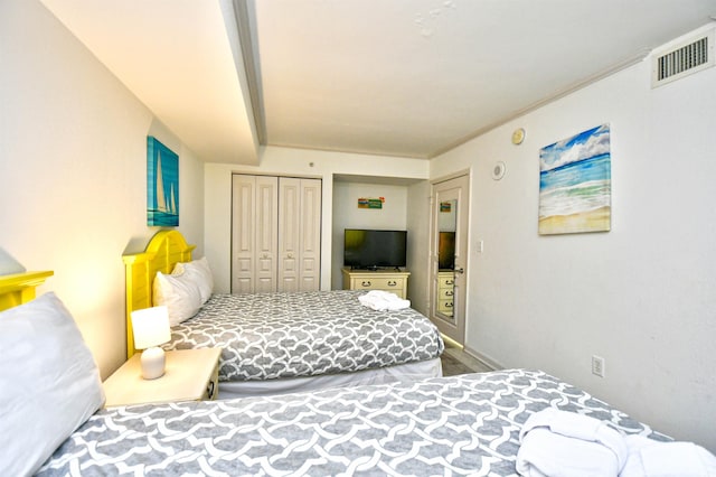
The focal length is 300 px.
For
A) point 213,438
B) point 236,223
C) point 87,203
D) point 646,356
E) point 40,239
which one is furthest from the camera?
point 236,223

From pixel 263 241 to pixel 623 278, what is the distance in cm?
370

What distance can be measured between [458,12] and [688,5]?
1119 millimetres

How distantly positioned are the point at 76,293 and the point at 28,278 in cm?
49

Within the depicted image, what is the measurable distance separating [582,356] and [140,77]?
11.3 ft

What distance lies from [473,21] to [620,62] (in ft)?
3.71

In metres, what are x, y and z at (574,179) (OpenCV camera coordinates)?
(1.61, -0.44, 2.27)

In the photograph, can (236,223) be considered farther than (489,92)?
Yes

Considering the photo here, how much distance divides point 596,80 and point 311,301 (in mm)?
2881

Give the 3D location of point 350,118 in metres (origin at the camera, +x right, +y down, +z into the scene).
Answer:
(-0.07, -1.19, 3.01)

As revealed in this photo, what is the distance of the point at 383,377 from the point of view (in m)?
2.35

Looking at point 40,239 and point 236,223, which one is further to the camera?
point 236,223

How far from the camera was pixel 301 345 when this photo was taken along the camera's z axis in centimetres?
213

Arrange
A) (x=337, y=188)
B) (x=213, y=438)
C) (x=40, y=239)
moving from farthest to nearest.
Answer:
(x=337, y=188)
(x=40, y=239)
(x=213, y=438)

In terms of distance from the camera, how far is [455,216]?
3.81 m

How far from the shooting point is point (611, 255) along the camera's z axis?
81.0 inches

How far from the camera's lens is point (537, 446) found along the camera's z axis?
0.87 meters

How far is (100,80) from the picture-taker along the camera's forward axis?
5.28ft

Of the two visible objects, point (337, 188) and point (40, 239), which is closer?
point (40, 239)

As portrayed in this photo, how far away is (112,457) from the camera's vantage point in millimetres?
873

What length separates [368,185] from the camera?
16.7ft

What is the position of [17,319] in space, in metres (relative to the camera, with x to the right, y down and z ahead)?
(-0.96, 0.23, 0.85)

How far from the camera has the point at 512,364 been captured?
9.40 ft
